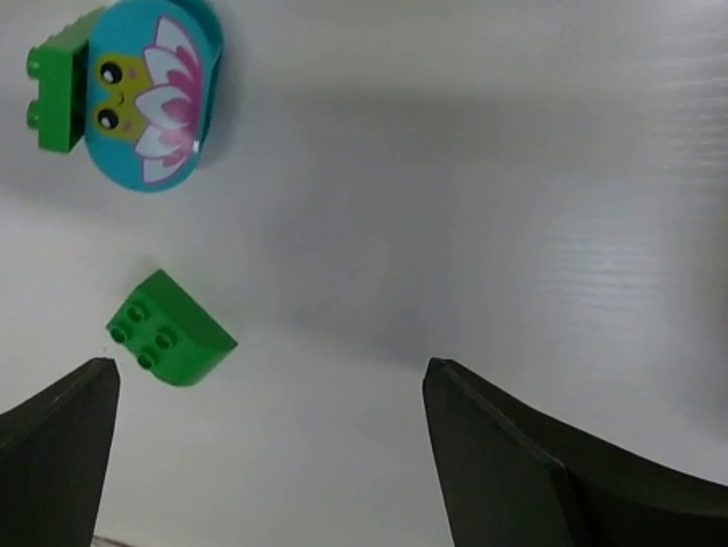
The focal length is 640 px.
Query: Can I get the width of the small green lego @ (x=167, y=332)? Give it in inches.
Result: About 1.8 in.
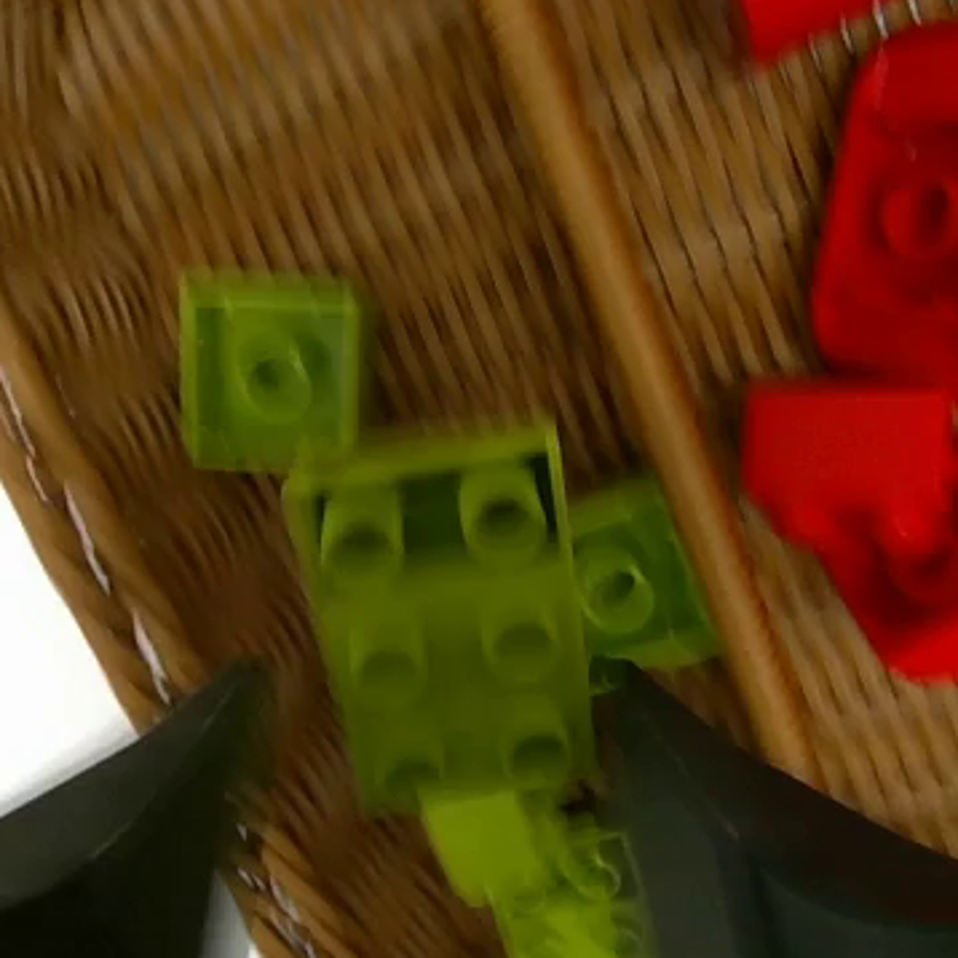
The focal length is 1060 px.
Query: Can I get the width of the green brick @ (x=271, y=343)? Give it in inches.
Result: About 1.3 in.
